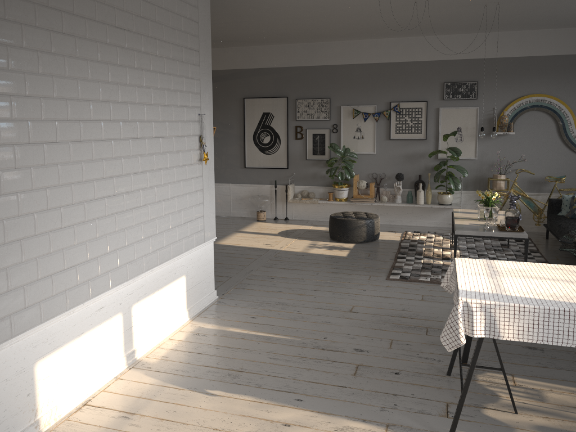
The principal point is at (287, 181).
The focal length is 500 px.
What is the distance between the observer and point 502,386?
3.12m

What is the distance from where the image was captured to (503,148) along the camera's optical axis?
7.59 meters

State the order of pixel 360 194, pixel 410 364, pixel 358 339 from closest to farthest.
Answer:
pixel 410 364 → pixel 358 339 → pixel 360 194

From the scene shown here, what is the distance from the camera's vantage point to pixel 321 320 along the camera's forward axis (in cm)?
421

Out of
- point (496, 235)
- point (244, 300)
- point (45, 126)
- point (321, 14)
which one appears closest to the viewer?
point (45, 126)

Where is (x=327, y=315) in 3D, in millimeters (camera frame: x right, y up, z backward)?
(338, -1157, -4303)

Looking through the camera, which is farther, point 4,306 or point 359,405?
point 359,405

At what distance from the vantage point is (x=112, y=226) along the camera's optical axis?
10.5ft

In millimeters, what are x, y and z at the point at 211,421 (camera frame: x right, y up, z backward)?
(-429, -1337, -2783)

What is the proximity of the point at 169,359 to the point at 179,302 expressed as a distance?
0.65 m

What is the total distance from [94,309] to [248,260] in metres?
3.08

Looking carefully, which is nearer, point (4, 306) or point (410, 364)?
point (4, 306)

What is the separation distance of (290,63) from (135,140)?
5.40 m

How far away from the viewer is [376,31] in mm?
7294

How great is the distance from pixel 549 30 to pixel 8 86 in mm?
7267

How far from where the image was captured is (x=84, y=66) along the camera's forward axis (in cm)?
292

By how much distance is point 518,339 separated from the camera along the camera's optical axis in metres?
2.39

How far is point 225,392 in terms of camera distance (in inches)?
121

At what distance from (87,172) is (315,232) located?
501cm

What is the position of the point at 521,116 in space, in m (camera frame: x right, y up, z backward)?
(3.51, 0.99, -7.46)

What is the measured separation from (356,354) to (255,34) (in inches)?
209

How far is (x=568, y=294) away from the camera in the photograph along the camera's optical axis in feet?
8.23

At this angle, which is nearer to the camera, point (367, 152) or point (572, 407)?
point (572, 407)
